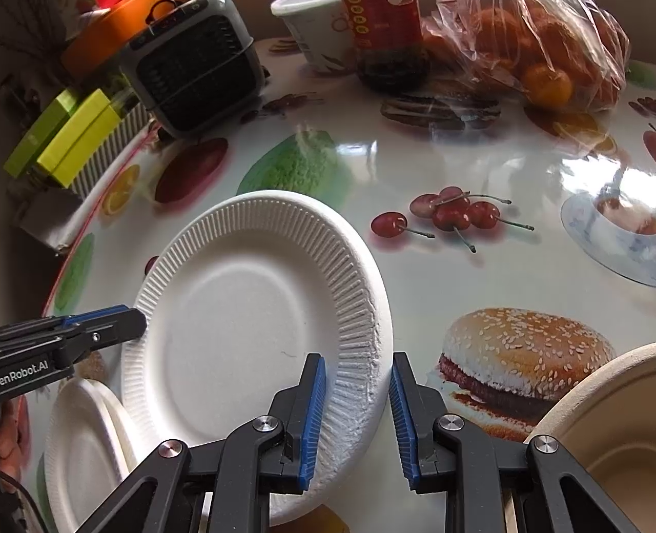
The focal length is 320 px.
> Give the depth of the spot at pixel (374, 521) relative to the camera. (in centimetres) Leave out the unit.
9.9
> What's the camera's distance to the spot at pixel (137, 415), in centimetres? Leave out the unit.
14.8
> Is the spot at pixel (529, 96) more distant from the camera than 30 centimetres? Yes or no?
no
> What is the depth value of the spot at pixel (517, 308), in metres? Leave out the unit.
0.125
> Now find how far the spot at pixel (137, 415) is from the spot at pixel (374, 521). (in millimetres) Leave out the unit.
142
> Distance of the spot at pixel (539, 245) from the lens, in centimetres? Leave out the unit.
13.5
